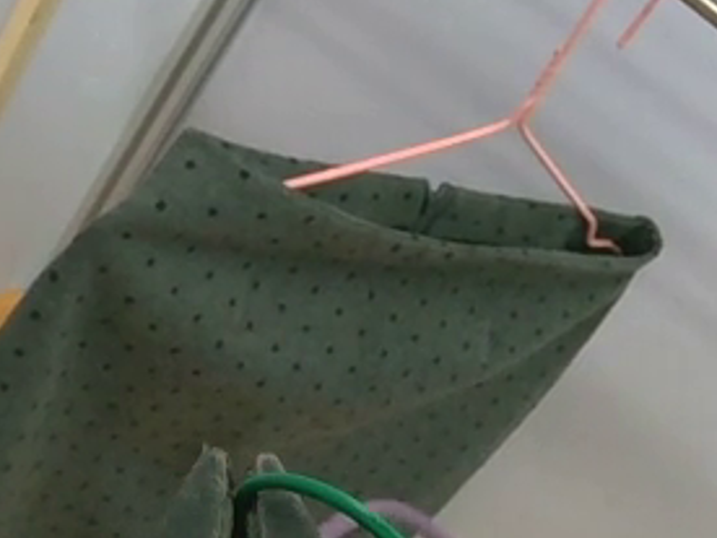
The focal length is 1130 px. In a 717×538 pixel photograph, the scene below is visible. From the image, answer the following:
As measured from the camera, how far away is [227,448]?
62.7cm

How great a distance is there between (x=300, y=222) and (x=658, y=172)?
35.6 centimetres

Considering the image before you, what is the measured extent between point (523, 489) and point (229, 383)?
37.4cm

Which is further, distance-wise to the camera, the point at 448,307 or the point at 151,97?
the point at 151,97

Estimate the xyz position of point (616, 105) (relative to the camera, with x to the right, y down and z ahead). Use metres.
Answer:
(0.170, -0.109, 0.778)

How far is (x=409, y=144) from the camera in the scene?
0.85m

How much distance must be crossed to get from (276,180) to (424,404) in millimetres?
213

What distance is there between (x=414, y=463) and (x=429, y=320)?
0.554 ft

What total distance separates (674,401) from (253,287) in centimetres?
38.1

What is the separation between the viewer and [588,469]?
2.769ft

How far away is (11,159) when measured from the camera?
2.642ft

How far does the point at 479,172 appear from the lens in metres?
0.82

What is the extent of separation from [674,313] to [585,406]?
0.314ft

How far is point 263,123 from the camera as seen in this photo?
899 mm

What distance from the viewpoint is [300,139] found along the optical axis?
889 mm

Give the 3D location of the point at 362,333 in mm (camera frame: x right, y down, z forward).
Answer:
(0, 36, 615)

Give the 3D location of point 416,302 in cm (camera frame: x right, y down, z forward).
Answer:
(3.0, 1.9, 63.1)

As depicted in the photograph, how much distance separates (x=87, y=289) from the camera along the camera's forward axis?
490mm

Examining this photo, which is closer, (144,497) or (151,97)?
(144,497)

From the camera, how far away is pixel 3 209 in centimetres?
84.5
